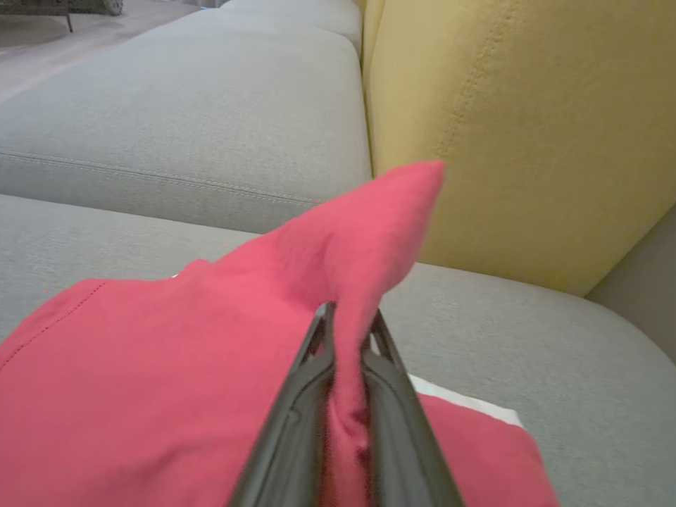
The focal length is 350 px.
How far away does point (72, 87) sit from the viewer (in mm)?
515

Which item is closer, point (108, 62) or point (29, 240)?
point (29, 240)

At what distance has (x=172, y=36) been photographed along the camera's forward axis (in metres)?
0.787

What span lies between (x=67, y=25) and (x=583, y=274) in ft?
8.964

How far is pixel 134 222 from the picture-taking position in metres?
0.304

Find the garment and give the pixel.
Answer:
(123,374)

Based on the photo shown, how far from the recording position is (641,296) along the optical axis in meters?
0.393

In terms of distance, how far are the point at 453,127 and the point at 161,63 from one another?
0.562 meters

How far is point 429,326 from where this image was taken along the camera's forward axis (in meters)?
0.272

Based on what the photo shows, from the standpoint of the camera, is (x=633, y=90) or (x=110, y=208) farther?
(x=110, y=208)

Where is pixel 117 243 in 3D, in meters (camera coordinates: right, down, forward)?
(-0.173, -0.008, 0.277)

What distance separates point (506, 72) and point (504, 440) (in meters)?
0.295

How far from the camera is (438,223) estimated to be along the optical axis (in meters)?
0.414

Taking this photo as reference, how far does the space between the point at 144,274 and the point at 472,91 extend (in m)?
0.325

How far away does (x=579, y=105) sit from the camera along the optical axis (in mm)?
307

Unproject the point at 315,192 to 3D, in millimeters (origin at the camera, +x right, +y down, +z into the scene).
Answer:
(-29, -81, 470)

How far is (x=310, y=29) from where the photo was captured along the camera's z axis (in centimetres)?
110.7

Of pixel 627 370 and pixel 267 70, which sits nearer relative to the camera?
pixel 627 370
